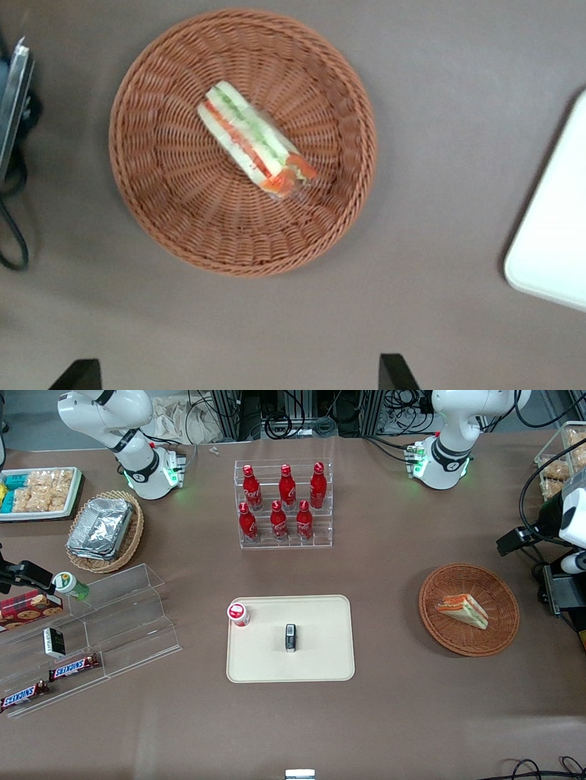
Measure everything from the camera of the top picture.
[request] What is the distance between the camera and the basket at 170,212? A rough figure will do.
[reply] ~57 centimetres
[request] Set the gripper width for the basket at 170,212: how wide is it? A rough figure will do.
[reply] ~29 centimetres
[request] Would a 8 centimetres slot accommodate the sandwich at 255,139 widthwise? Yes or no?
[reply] Yes
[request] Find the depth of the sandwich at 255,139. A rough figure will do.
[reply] ~47 centimetres
